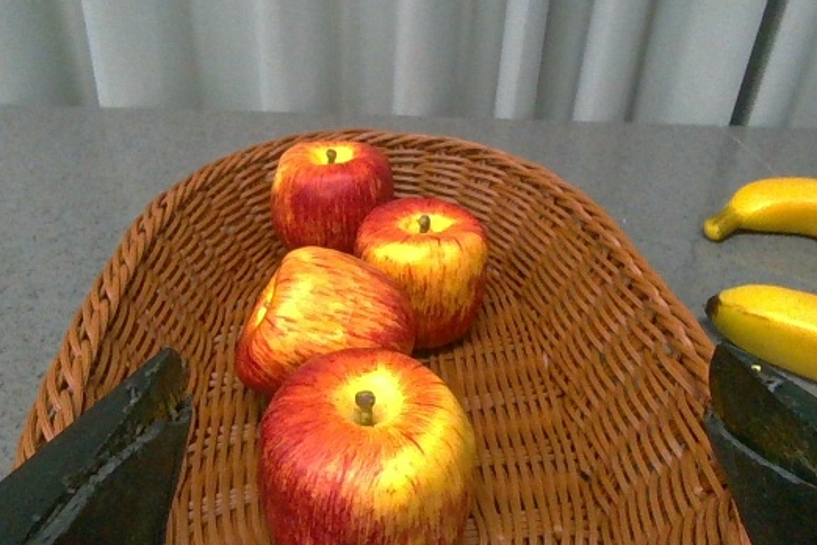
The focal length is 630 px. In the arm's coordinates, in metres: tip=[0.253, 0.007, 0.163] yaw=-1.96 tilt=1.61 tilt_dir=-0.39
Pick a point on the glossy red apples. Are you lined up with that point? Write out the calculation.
Glossy red apples: at (363, 465)
Going straight down, the gripper lands: below the picture
Error right in the picture ≈ -0.011 m
Error up in the picture ≈ 0.044 m
Picture right, in the arm's axes = (cos(yaw), sin(yaw)) = (cos(-1.96), sin(-1.96)) = (-0.379, -0.925)
Picture up, in the arm's axes = (-sin(yaw), cos(yaw)) = (0.925, -0.379)
Move = error right * picture right + error up * picture up = -0.011 * (-0.379, -0.925) + 0.044 * (0.925, -0.379) = (0.045, -0.007) m
Target = tip + move = (0.253, 0.007) + (0.045, -0.007) = (0.298, 0.000) m
Distance to move = sqrt(0.045^2 + (-0.007)^2) = 0.046 m
Lined up (within 0.02 m)? 0.046 >= 0.02, so no
